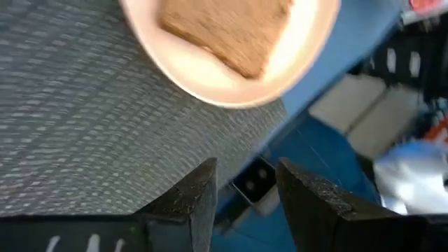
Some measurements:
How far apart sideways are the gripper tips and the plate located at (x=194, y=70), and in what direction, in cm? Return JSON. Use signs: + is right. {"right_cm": -3.3}
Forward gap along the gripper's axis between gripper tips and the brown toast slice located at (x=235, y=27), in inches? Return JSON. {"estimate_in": 3.0}
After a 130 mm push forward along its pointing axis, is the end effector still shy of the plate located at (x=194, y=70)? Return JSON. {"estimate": false}
